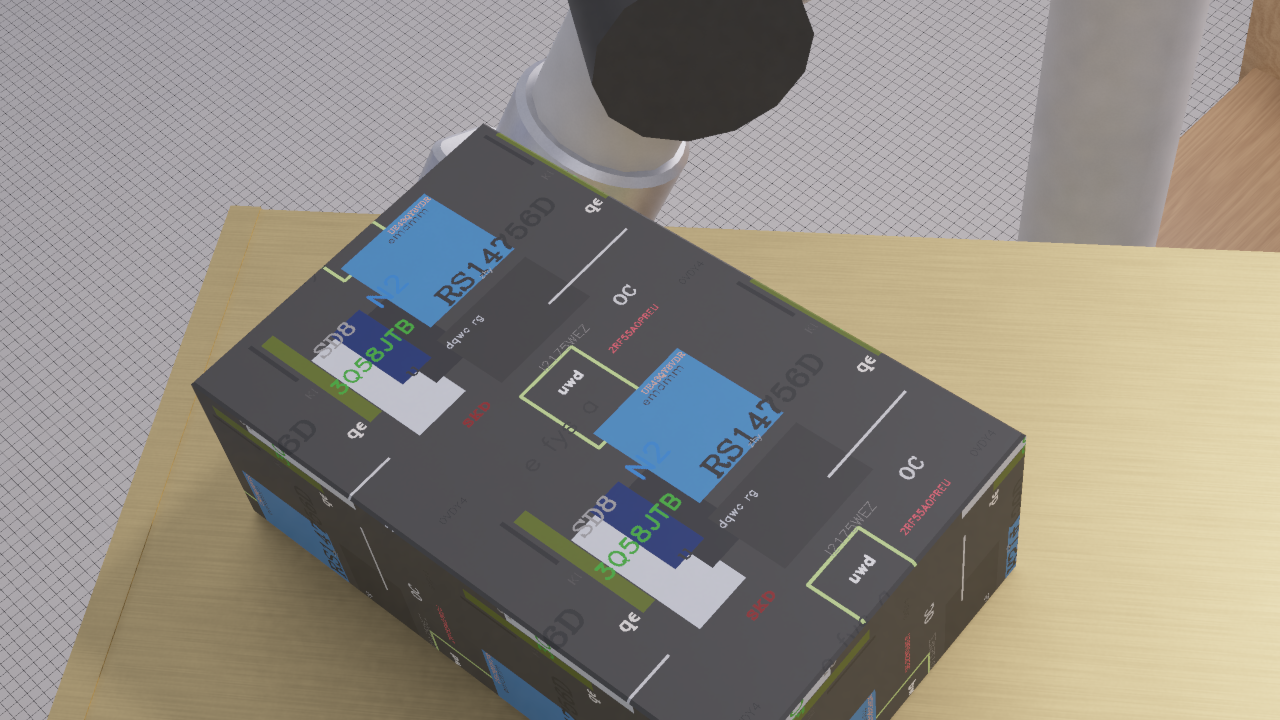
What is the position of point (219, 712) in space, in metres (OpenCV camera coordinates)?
(-0.098, 0.082, 0.458)

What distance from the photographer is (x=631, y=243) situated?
45.7 centimetres

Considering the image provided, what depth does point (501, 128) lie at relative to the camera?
0.767 metres

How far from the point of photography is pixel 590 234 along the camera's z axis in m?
0.460

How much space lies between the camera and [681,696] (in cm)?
38.5

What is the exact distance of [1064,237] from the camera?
0.857m

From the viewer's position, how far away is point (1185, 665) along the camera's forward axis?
438 millimetres

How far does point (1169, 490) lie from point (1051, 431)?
3.2cm

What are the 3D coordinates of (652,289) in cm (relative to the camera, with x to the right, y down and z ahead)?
(0.3, -1.6, 44.8)

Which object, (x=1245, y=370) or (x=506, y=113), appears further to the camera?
(x=506, y=113)

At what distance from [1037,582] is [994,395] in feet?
0.177

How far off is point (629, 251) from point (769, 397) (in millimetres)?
54

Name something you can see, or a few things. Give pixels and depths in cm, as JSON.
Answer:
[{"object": "box", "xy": [614, 460], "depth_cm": 42.1}]

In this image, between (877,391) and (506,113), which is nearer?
(877,391)

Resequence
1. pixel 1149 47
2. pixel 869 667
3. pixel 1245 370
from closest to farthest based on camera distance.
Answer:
pixel 869 667 < pixel 1245 370 < pixel 1149 47

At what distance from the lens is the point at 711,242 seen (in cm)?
52.7

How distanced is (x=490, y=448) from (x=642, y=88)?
297 mm

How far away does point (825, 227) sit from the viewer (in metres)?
2.396
